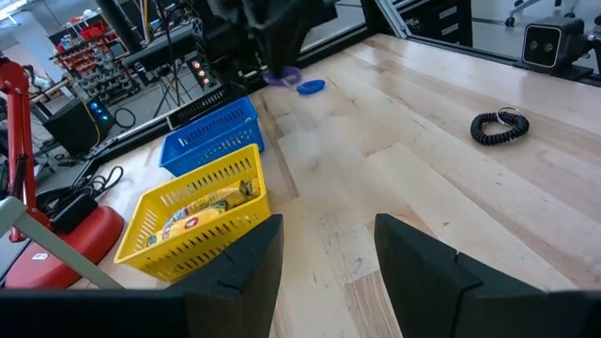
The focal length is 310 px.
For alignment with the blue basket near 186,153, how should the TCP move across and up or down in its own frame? Left: 17.0cm, then down: 6.2cm.
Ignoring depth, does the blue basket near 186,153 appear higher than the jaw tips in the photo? Yes.
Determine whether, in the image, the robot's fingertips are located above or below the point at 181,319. Above.
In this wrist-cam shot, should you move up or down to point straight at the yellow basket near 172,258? Down.
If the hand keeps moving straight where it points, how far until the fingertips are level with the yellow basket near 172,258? 14.5cm.
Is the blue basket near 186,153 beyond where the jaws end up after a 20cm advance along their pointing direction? Yes.
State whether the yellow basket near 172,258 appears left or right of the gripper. Left.
